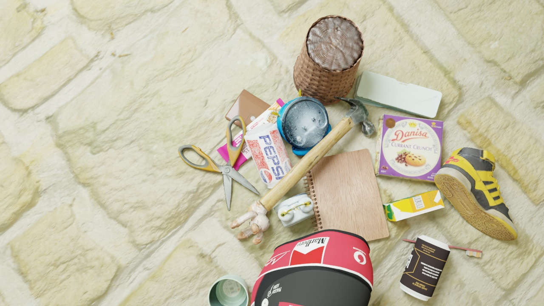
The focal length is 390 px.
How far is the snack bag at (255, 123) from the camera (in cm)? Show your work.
Edge pixels: (224, 159), (284, 103)
Physical size ≈ 19.7 cm
Apparent size = √((284 - 224)² + (159 - 103)²) = 82 px
Distance from the camera = focal length × physical size / apparent size = 390 × 19.7 / 82 = 93.7 cm
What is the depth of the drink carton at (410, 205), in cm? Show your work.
Edge pixels: (385, 213), (441, 197)
Physical size ≈ 13.5 cm
Apparent size = √((441 - 385)² + (213 - 197)²) = 58 px
Distance from the camera = focal length × physical size / apparent size = 390 × 13.5 / 58 = 90.8 cm
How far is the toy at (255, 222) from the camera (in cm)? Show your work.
Edge pixels: (237, 238), (267, 210)
Physical size ≈ 9.2 cm
Apparent size = √((267 - 237)² + (238 - 210)²) = 41 px
Distance from the camera = focal length × physical size / apparent size = 390 × 9.2 / 41 = 87.5 cm
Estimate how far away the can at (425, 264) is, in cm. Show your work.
Edge pixels: (435, 239), (412, 296)
Physical size ≈ 13.6 cm
Apparent size = √((435 - 412)² + (296 - 239)²) = 61 px
Distance from the camera = focal length × physical size / apparent size = 390 × 13.6 / 61 = 87.0 cm
